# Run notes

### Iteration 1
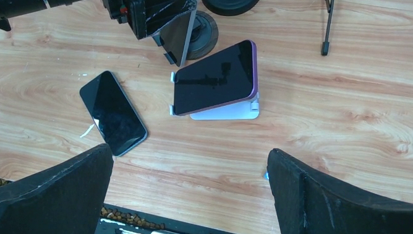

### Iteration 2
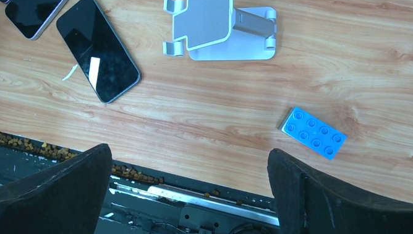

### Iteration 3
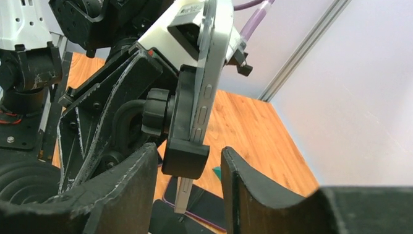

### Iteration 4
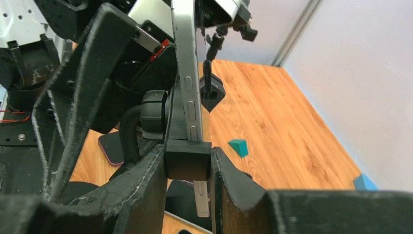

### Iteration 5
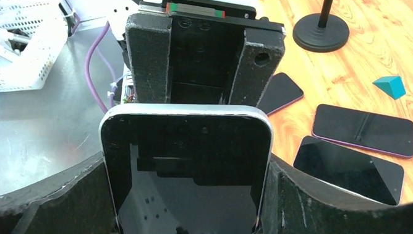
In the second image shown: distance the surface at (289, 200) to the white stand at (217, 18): 0.200 metres
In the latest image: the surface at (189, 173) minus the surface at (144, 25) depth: -0.021 metres
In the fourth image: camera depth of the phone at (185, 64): 0.113 metres
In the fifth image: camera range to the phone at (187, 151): 0.108 metres
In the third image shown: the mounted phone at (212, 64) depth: 0.113 metres
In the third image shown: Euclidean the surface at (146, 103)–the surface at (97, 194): 0.089 metres
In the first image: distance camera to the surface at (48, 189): 0.086 metres
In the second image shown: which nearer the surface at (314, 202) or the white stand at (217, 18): the surface at (314, 202)
